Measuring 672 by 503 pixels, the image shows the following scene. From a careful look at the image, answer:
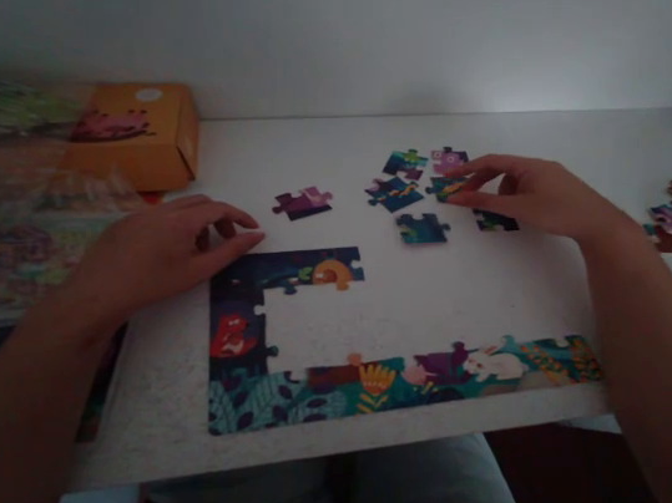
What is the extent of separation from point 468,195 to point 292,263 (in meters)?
0.180

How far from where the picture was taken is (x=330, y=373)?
1.003 feet

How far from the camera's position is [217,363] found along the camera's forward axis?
0.310 m

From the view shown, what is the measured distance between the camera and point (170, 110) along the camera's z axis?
0.372 metres

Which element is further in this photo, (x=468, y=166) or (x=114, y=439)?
(x=468, y=166)

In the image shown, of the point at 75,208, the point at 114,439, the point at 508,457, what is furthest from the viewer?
the point at 508,457

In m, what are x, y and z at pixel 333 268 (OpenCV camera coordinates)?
(-0.002, 0.020, 0.354)

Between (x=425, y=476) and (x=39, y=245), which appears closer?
(x=39, y=245)

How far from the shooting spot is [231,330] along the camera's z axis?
1.058 ft

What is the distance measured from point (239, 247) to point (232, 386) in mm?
143

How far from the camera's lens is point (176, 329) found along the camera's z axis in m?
0.323

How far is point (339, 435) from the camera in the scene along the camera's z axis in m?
0.282

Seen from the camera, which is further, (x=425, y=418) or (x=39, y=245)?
(x=39, y=245)

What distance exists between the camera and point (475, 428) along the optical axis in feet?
0.953

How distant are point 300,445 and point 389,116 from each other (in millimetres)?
449

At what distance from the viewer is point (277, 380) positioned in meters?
0.303

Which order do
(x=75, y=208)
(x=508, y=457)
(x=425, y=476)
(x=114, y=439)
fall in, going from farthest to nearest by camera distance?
(x=508, y=457)
(x=425, y=476)
(x=75, y=208)
(x=114, y=439)

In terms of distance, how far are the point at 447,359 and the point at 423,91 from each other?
15.87 inches

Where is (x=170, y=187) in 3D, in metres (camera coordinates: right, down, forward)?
(-0.160, -0.083, 0.379)

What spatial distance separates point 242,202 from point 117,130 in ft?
0.445

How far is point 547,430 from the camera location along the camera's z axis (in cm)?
82.1

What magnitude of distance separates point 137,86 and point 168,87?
3.0 cm

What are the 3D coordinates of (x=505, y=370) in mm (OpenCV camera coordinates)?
(137, 127, 308)
